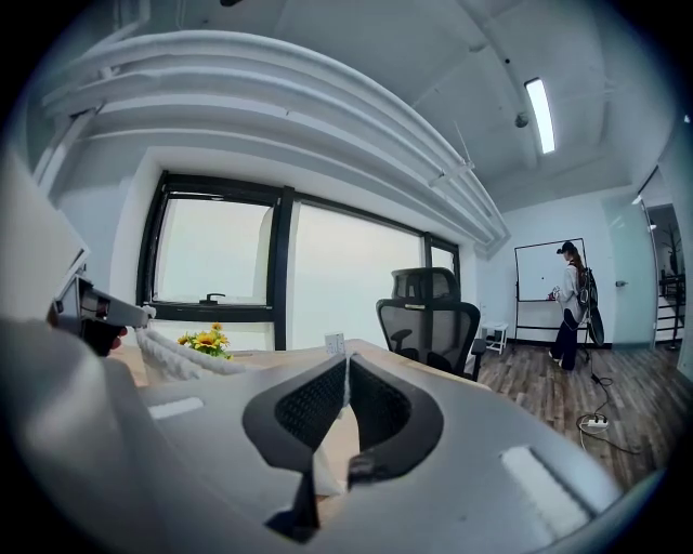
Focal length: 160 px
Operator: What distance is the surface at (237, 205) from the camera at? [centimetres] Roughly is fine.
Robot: 95 centimetres from the camera.
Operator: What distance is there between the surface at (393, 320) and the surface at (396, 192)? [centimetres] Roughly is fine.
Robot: About 109 centimetres.
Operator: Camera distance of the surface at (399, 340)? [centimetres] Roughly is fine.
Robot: Close to 83 centimetres.
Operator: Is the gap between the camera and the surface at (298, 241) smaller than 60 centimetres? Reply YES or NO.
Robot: NO
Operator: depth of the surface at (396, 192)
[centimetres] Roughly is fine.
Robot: I'd say 130 centimetres.
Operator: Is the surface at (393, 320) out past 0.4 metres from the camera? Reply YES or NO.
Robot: YES
